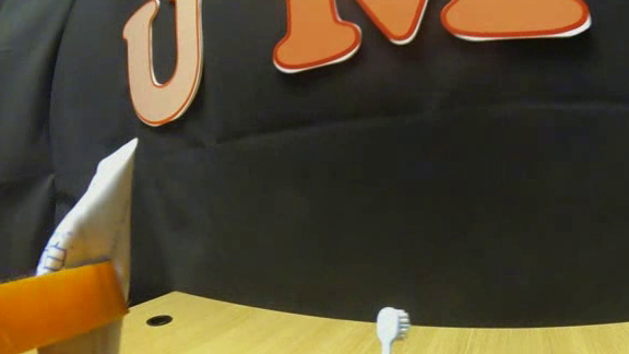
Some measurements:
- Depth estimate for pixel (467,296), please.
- 0.379 m
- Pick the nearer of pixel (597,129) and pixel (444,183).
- Pixel (597,129)
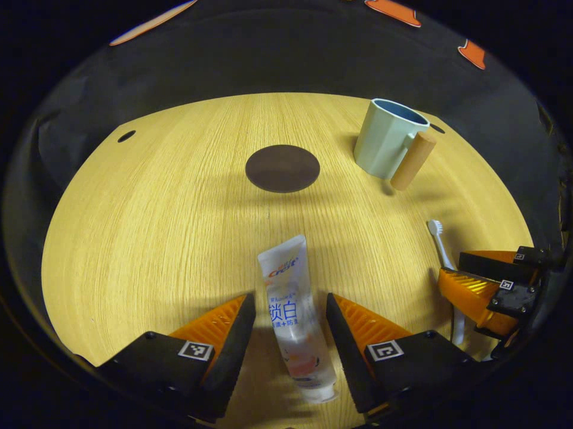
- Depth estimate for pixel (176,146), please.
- 0.248 m
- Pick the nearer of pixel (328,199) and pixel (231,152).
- Pixel (328,199)
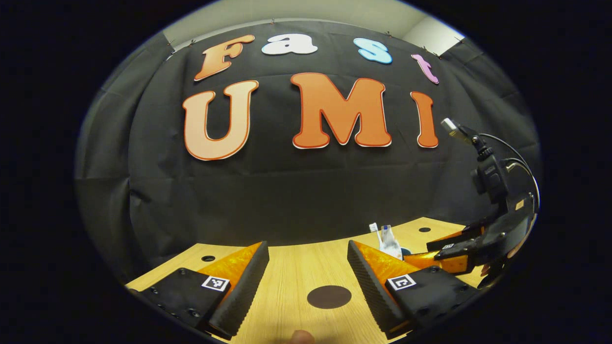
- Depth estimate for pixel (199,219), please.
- 0.500 m
